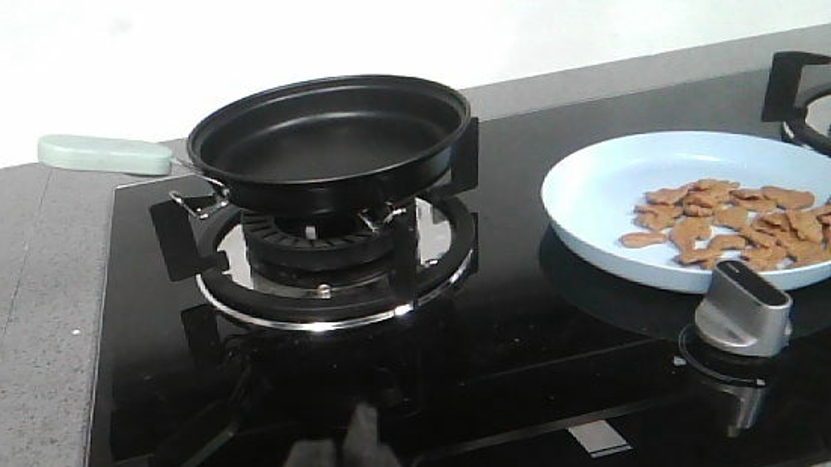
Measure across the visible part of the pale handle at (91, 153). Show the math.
True size ≈ 6.3 cm
Opposite edges: (39, 149), (174, 161)
Apparent size = √((174 - 39)² + (161 - 149)²) = 136 px
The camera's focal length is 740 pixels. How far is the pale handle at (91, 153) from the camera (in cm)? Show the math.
Depth = focal length × true size / apparent size = 740 × 6.3 / 136 = 34.3 cm
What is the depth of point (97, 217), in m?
0.572
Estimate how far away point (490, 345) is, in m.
0.386
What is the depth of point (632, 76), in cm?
70.7
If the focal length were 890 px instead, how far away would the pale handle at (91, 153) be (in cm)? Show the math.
Depth = focal length × true size / apparent size = 890 × 6.3 / 136 = 41.2 cm
